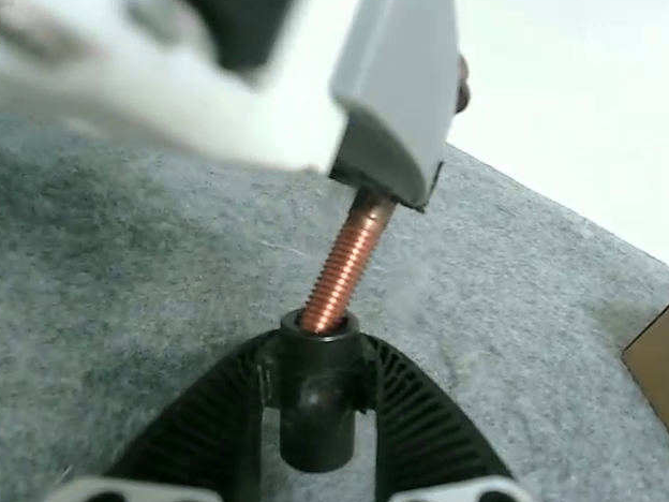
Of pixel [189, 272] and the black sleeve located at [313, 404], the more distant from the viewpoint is pixel [189, 272].
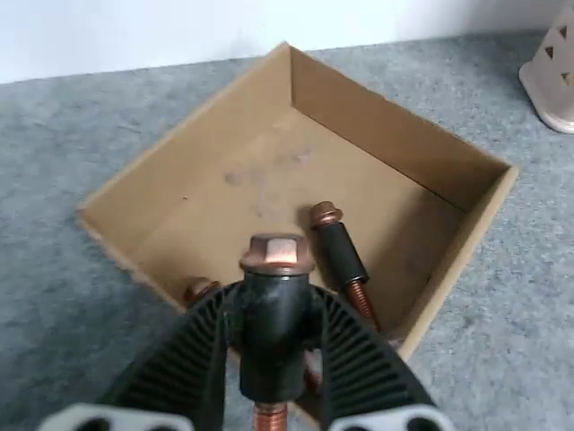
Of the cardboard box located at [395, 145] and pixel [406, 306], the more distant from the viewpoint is the cardboard box located at [395, 145].
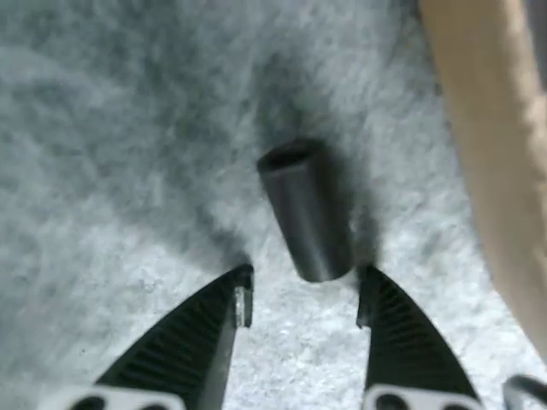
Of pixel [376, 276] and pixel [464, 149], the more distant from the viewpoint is pixel [376, 276].
